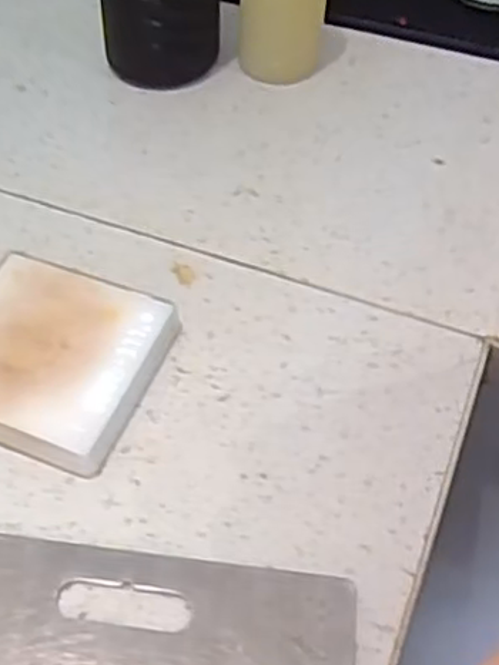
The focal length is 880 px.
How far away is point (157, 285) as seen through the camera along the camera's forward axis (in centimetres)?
57.7

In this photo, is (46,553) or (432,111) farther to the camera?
(432,111)

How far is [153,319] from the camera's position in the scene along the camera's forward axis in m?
0.54

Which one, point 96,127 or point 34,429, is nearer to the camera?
point 34,429

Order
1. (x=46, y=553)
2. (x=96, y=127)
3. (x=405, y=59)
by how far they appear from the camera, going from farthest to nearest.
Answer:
(x=405, y=59)
(x=96, y=127)
(x=46, y=553)

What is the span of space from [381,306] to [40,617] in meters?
0.28

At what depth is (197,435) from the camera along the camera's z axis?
20.09 inches

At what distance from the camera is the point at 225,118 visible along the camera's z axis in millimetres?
677

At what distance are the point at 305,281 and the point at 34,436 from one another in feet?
0.68

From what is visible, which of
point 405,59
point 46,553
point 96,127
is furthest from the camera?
point 405,59

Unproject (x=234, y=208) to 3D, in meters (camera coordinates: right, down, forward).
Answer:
(-0.011, -0.088, 0.622)

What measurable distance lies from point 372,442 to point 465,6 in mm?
436

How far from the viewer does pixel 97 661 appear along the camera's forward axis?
425 mm

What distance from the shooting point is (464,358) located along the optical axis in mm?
553

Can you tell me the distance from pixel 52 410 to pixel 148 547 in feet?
0.31

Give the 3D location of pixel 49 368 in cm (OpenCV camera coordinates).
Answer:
(-11.8, 2.1, 50.9)

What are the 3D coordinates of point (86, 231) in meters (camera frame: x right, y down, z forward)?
(-0.114, -0.070, 0.605)

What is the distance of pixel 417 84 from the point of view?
0.73 meters

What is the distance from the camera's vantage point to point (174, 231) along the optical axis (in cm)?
60.6

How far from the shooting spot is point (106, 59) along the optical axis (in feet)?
2.28

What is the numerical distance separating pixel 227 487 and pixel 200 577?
55mm

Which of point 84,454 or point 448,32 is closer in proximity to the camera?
point 84,454

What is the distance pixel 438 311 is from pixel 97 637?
294 millimetres
